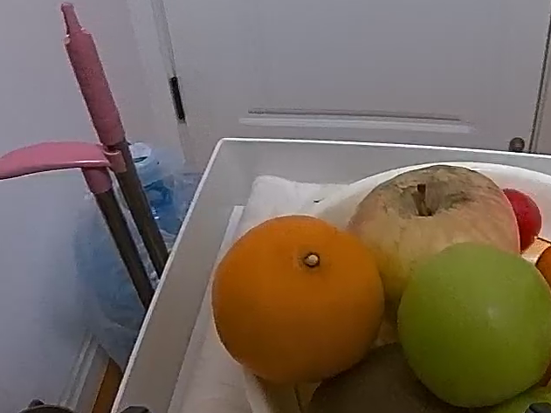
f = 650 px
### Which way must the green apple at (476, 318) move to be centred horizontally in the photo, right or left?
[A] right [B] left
B

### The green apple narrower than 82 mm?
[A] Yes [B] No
A

